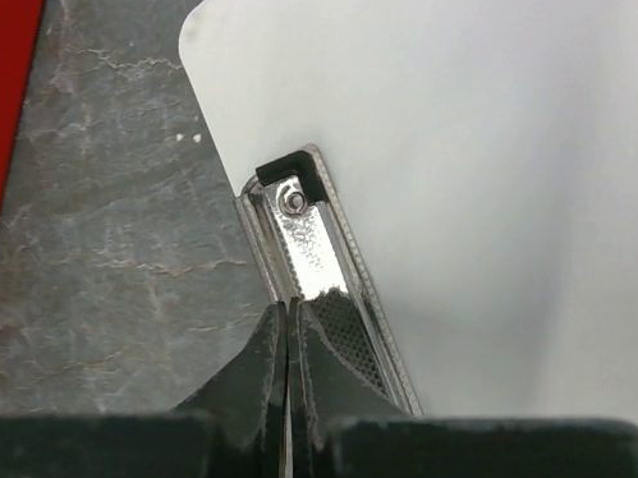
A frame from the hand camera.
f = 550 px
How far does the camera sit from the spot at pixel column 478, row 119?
around 0.143 m
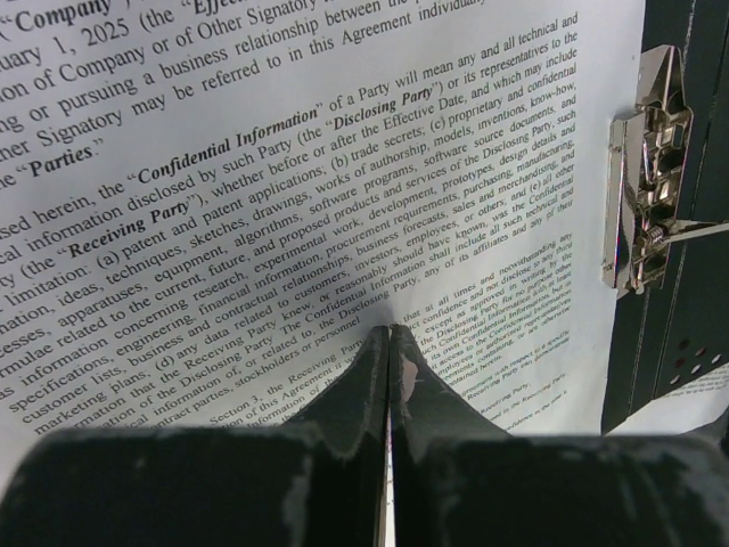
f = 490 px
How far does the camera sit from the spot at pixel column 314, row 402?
around 0.090 m
